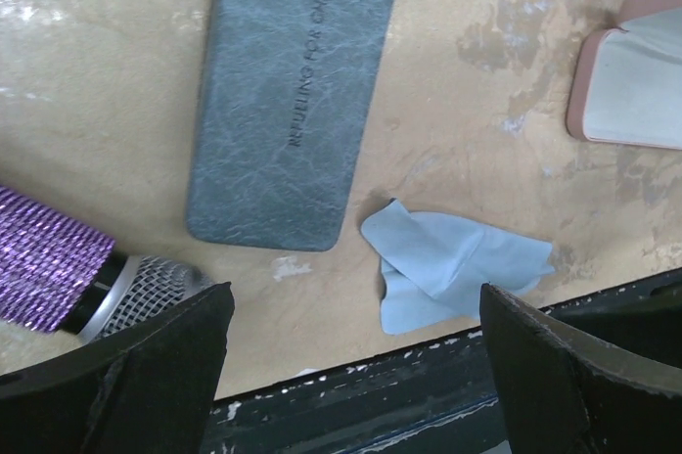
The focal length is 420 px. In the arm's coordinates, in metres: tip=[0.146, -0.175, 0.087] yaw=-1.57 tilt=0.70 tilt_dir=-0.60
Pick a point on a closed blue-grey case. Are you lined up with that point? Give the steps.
Closed blue-grey case: pixel (281, 113)
Spot straight below the gripper: (314, 251)
Error right in the image ≈ -0.012 m
Error up in the image ≈ 0.060 m
Image right, in the arm's axes = (cos(yaw), sin(yaw)) = (cos(-1.57), sin(-1.57)) = (0.001, -1.000)
Image up, in the arm's axes = (-sin(yaw), cos(yaw)) = (1.000, 0.001)
Move = error right · image right + error up · image up = -0.012 · (0.001, -1.000) + 0.060 · (1.000, 0.001) = (0.060, 0.012) m
Target = tip + move = (0.146, -0.175) + (0.060, 0.012) = (0.206, -0.163) m
Length of the move = √(0.060² + 0.012²) = 0.061 m
Lined up (within 0.02 m)? 0.061 ≥ 0.02, so no
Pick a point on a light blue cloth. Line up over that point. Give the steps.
Light blue cloth: pixel (451, 263)
Spot straight below the gripper: (314, 251)
Error right in the image ≈ 0.093 m
Error up in the image ≈ -0.029 m
Image right, in the arm's axes = (cos(yaw), sin(yaw)) = (cos(-1.57), sin(-1.57)) = (0.001, -1.000)
Image up, in the arm's axes = (-sin(yaw), cos(yaw)) = (1.000, 0.001)
Move = error right · image right + error up · image up = 0.093 · (0.001, -1.000) + (-0.029) · (1.000, 0.001) = (-0.029, -0.093) m
Target = tip + move = (0.146, -0.175) + (-0.029, -0.093) = (0.117, -0.268) m
Length of the move = √((-0.029)² + (-0.093)²) = 0.097 m
Lined up to begin with (within 0.02 m)? 0.097 ≥ 0.02, so no
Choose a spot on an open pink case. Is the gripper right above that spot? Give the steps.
Open pink case: pixel (653, 82)
Spot straight below the gripper: (314, 251)
Error right in the image ≈ 0.269 m
Error up in the image ≈ 0.081 m
Image right, in the arm's axes = (cos(yaw), sin(yaw)) = (cos(-1.57), sin(-1.57)) = (0.001, -1.000)
Image up, in the arm's axes = (-sin(yaw), cos(yaw)) = (1.000, 0.001)
Move = error right · image right + error up · image up = 0.269 · (0.001, -1.000) + 0.081 · (1.000, 0.001) = (0.081, -0.269) m
Target = tip + move = (0.146, -0.175) + (0.081, -0.269) = (0.227, -0.444) m
Length of the move = √(0.081² + (-0.269)²) = 0.281 m
Lined up (within 0.02 m)? 0.281 ≥ 0.02, so no
